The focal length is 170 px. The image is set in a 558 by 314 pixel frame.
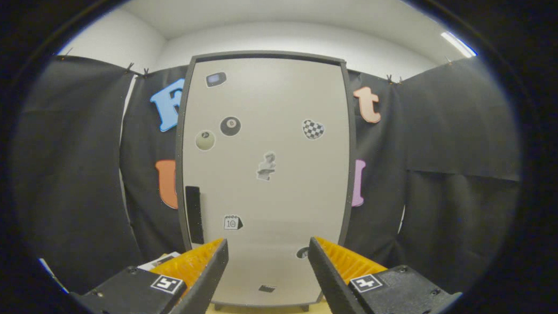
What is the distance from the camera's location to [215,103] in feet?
1.072

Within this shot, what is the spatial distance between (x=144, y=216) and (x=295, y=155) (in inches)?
40.38

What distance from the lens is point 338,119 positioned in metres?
0.345

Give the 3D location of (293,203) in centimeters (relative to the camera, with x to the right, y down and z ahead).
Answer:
(3.1, 10.6, 33.6)

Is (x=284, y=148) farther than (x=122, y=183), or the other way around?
(x=122, y=183)

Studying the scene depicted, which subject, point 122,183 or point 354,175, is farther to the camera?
point 122,183

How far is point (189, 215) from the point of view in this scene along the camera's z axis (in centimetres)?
31.1

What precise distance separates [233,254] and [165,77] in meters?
1.191

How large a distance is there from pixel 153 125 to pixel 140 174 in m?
0.355

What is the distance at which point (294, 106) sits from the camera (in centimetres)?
33.9

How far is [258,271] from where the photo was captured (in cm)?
32.6

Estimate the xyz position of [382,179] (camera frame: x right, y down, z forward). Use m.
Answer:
(0.658, 0.140, 0.934)

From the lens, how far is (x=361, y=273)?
0.071m

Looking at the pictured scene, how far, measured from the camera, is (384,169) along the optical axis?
3.080ft

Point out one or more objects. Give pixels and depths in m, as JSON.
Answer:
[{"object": "cabinet door", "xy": [266, 181], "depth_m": 0.333}]

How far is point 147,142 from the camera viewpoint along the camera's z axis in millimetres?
805

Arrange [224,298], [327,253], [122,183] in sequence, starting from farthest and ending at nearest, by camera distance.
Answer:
[122,183] → [224,298] → [327,253]

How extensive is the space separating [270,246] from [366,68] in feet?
4.362
